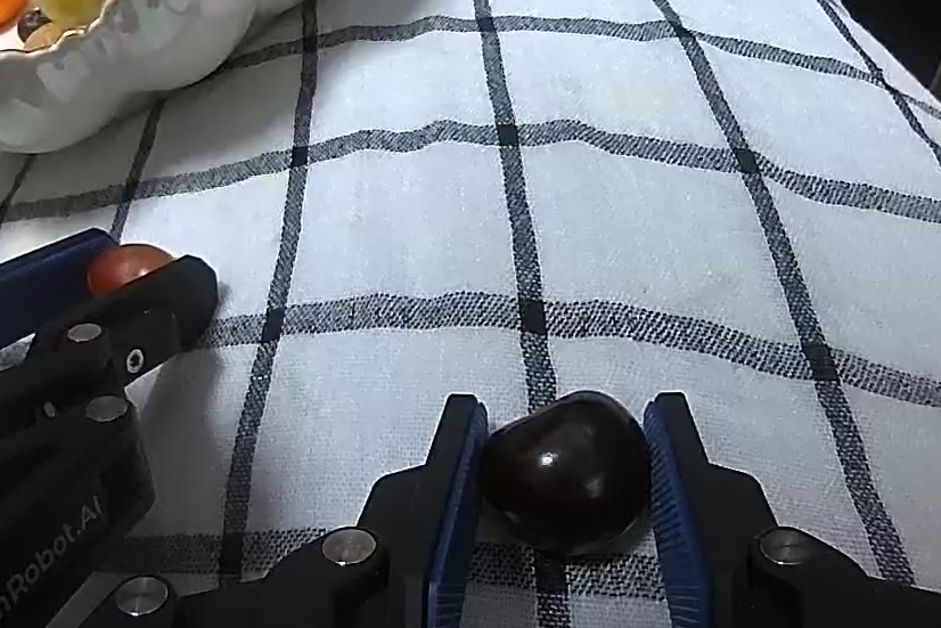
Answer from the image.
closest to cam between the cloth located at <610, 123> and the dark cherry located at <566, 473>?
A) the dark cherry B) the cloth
A
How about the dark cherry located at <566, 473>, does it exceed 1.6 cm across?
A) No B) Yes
B
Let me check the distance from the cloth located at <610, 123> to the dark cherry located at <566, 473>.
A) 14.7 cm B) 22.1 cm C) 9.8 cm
C
